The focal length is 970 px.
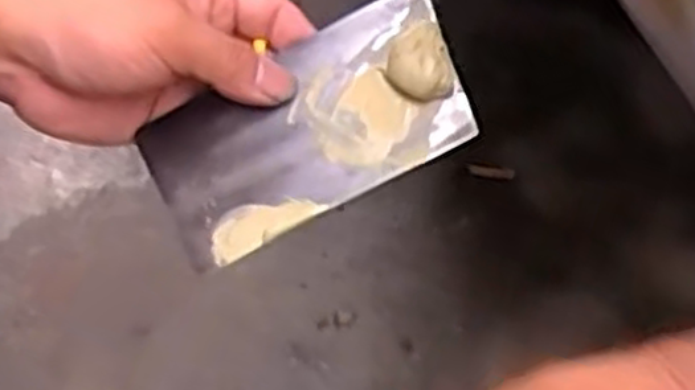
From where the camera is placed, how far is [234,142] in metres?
0.404

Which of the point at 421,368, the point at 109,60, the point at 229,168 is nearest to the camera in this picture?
the point at 109,60

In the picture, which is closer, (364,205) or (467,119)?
(467,119)

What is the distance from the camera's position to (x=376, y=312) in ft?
2.532

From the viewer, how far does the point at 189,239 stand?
0.394 m

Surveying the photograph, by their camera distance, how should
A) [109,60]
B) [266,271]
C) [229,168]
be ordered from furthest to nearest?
[266,271] > [229,168] > [109,60]

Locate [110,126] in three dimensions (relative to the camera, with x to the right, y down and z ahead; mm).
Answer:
(-99, -29, 402)

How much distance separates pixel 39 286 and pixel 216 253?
471 mm

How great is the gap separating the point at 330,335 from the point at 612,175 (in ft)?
1.008

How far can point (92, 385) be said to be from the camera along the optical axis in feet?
2.443

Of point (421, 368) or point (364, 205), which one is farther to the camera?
point (364, 205)

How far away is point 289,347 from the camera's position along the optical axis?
0.749m

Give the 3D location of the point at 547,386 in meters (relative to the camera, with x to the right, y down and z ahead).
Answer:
(0.052, 0.050, 0.251)

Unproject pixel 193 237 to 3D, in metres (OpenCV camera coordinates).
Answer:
(-0.062, 0.017, 0.394)

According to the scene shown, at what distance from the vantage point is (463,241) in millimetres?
826

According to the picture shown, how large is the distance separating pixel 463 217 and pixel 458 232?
0.055 feet

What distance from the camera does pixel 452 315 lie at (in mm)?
770

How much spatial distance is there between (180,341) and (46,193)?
0.753 feet

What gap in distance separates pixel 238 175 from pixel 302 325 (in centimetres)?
38.3

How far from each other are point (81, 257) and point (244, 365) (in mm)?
189

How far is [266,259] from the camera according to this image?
2.687 feet

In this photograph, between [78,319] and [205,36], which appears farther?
[78,319]

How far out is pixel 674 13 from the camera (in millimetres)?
311
